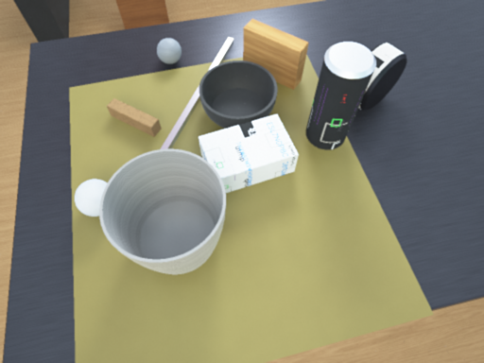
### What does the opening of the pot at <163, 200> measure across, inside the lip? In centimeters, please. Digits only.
11.1

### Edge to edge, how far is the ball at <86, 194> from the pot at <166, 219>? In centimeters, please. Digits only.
3.2

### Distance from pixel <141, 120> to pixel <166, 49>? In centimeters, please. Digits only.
12.5

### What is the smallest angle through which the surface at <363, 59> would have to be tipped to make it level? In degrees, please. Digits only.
0

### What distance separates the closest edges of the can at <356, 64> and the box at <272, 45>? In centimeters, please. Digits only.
6.3

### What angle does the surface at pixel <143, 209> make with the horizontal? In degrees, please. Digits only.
78

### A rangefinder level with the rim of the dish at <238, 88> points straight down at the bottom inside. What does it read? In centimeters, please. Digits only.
3.8

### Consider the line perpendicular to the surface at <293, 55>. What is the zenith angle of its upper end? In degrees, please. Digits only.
89

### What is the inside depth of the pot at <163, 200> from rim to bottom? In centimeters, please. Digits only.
8.7

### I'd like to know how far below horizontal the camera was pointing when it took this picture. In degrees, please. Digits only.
61

